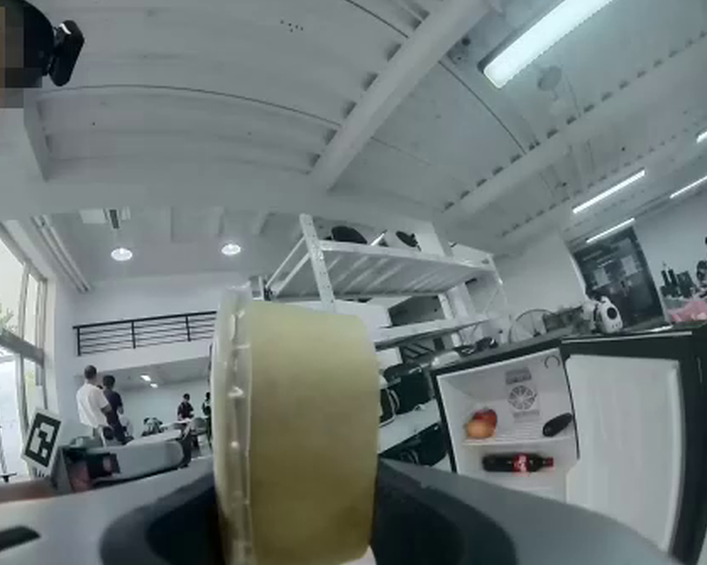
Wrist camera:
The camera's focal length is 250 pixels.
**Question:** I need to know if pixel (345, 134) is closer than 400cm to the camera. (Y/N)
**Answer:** Y

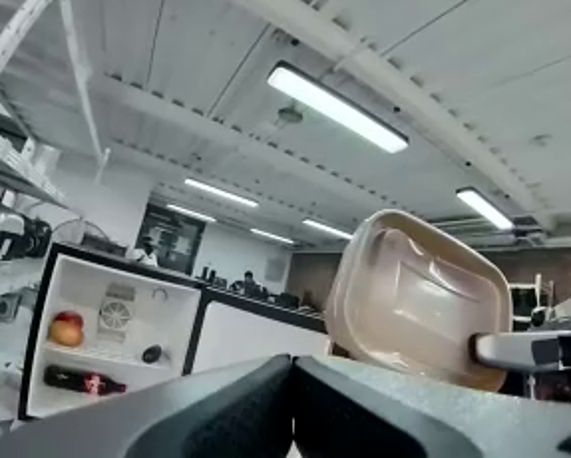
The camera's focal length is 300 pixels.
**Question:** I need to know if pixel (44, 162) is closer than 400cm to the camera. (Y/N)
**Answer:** Y

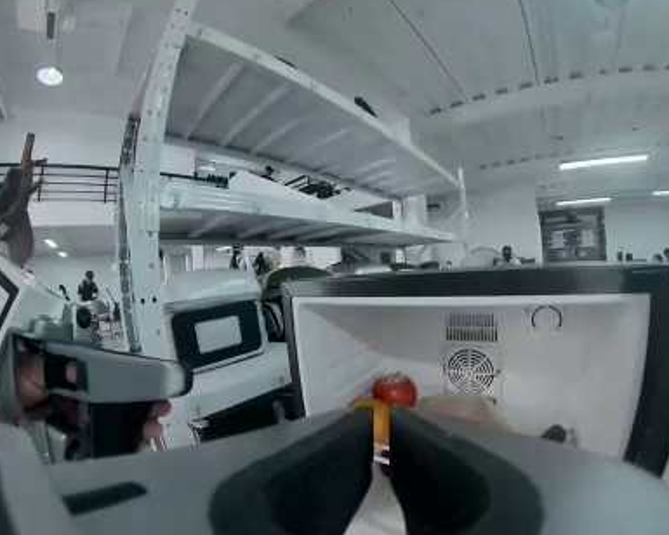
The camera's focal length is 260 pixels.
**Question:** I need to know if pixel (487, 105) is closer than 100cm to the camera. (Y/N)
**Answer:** N

